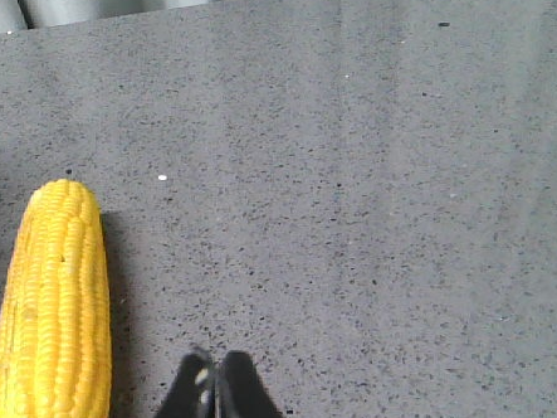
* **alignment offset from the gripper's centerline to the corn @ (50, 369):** 2.5 in left and 2.7 in down
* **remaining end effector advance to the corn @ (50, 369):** 4.5 in
